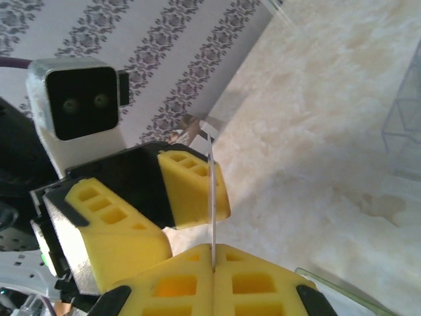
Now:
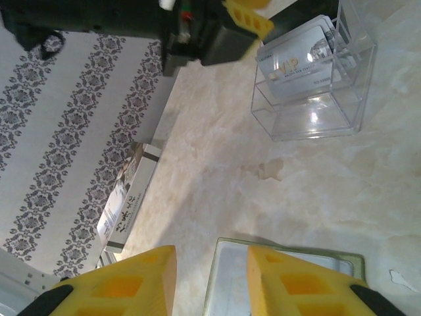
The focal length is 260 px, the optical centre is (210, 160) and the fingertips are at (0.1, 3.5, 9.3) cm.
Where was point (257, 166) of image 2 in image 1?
[361, 195]
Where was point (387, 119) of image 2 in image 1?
out of view
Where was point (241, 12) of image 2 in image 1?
out of view
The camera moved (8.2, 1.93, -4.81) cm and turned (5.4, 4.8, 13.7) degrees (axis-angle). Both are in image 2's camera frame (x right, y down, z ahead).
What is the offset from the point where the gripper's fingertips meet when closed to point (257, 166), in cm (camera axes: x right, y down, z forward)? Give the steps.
Match in image 1: (361, 195)
Lens distortion: small
Corrected for the turn = (361, 195) rotated by (-5.4, -4.8, -13.7) degrees = (341, 185)
Shift in x = 341 − 257 = 84 px
Pixels from centre = 341 − 210 = 131 px
Depth = (focal length × move right − pixels from centre × move ahead) / shift = (260 × 8.2 − 131 × (-4.81)) / 84 = (2132 − (-630.11)) / 84 = 2762.11 / 84 = 32.9 cm
Right of the camera = (x − centre x) × depth / focal length = (257 − 210) × 32.9 / 260 = 5.9 cm
Down from the camera = (y − centre y) × depth / focal length = (166 − 160) × 32.9 / 260 = 0.8 cm
Offset = (right, down, depth) − fingertips = (5.9, 0.8, 32.9) − (0.1, 3.5, 9.3) = (5.8, -2.7, 23.6) cm
If I closed now, would that point be between the fingertips? no
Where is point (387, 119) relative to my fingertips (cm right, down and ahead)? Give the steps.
Match in image 1: out of view, so can't triangulate
Depth ≈ 21.0 cm
Right of the camera ≈ 14.5 cm
Down from the camera ≈ -3.4 cm
Offset = (right, down, depth) − fingertips = (14.5, -3.4, 21.0) − (0.1, 3.5, 9.3) = (14.4, -6.9, 11.7) cm
If I closed now, would that point be between the fingertips? no
